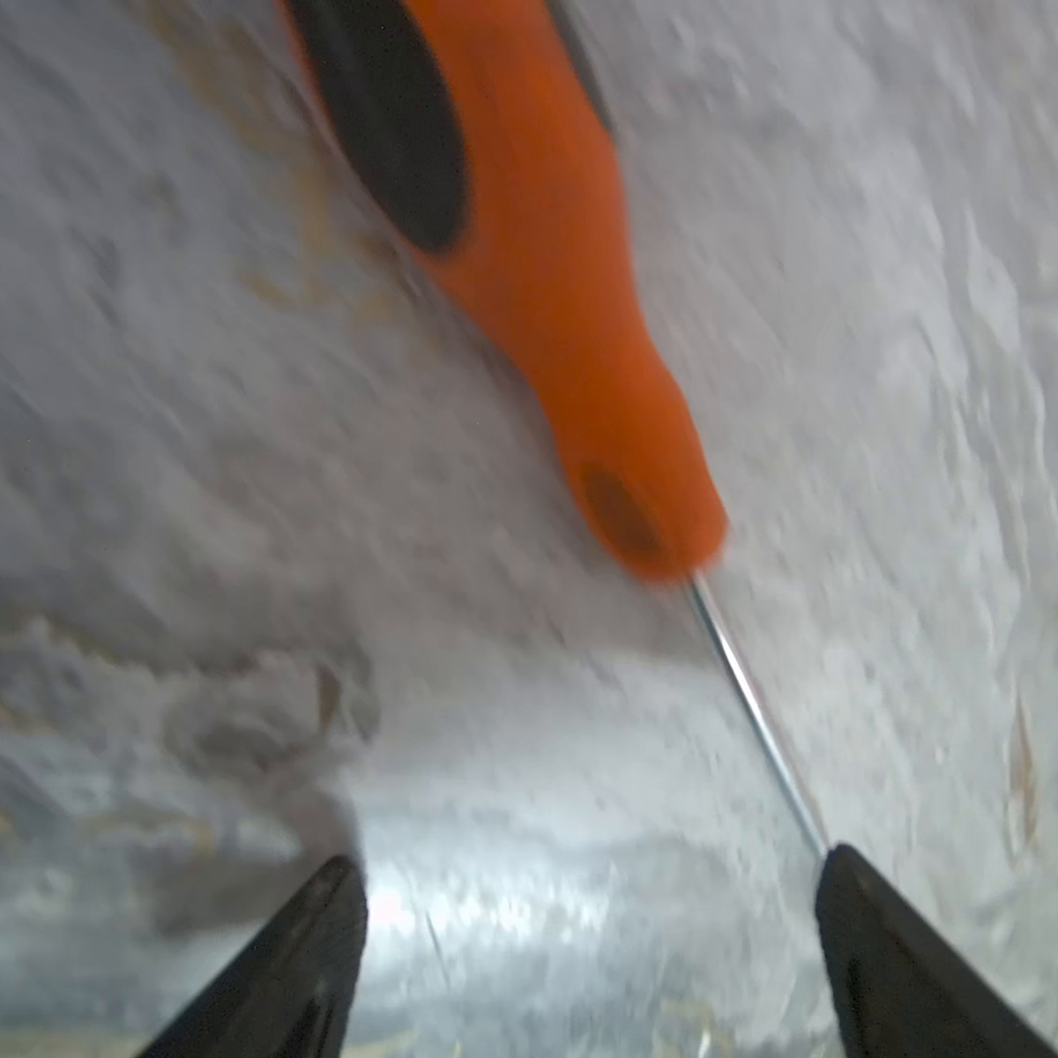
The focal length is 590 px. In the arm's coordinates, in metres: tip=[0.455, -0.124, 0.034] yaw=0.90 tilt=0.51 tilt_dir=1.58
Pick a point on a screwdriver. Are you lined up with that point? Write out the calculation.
Screwdriver: at (458, 93)
Going straight down, the gripper lands at: (543, 821)
Error right in the picture ≈ -0.019 m
Error up in the picture ≈ 0.098 m
Picture right, in the arm's axes = (cos(yaw), sin(yaw)) = (cos(0.90), sin(0.90)) = (0.622, 0.783)
Picture up, in the arm's axes = (-sin(yaw), cos(yaw)) = (-0.783, 0.622)
Move = error right * picture right + error up * picture up = -0.019 * (0.622, 0.783) + 0.098 * (-0.783, 0.622) = (-0.089, 0.046) m
Goal = tip + move = (0.455, -0.124) + (-0.089, 0.046) = (0.366, -0.078) m
Length of the move = sqrt((-0.089)^2 + 0.046^2) = 0.100 m
Lined up (within 0.02 m)? 0.100 >= 0.02, so no
